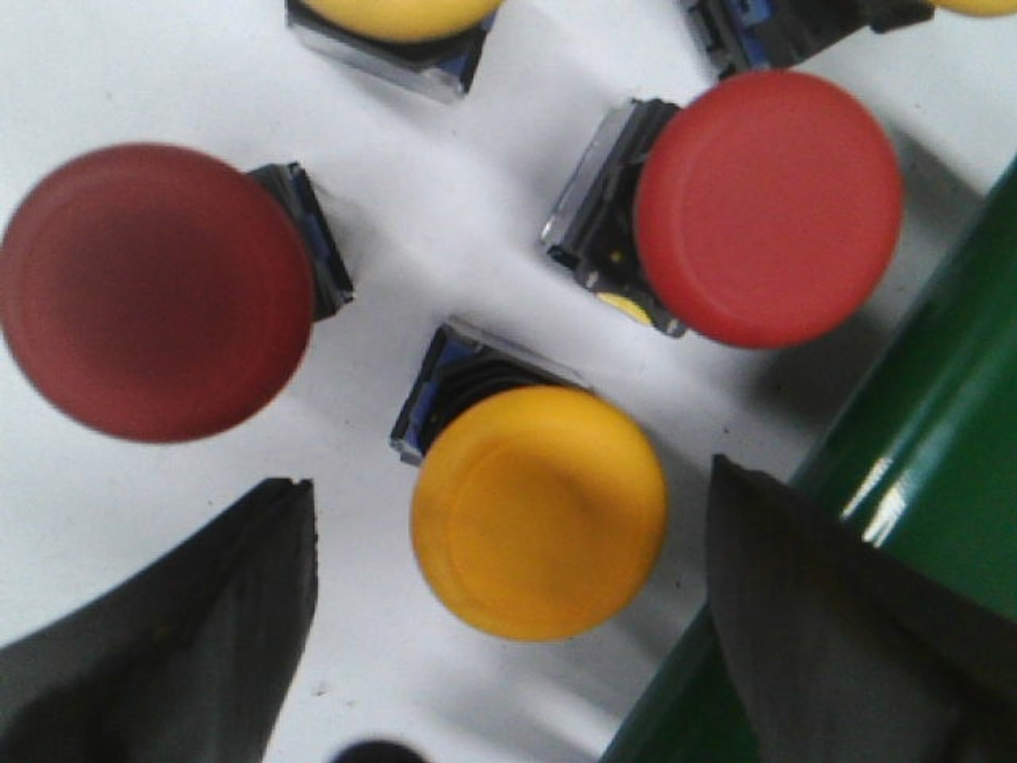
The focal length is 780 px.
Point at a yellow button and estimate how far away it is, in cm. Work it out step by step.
Location: (542, 493)
Endpoints: (413, 513), (666, 513)
Apparent size = 666 − 413 = 253 px
Actual size ≈ 3.8 cm
Depth = focal length × actual size / apparent size = 780 × 3.8 / 253 = 11.7 cm
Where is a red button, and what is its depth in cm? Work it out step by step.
Location: (771, 194)
Endpoints: (716, 339), (820, 79)
Apparent size = √((820 − 716)² + (339 − 79)²) = 280 px
Actual size ≈ 3.9 cm
Depth = focal length × actual size / apparent size = 780 × 3.9 / 280 = 10.9 cm
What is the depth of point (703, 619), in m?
0.138
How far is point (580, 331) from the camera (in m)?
0.188
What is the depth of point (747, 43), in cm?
16.0
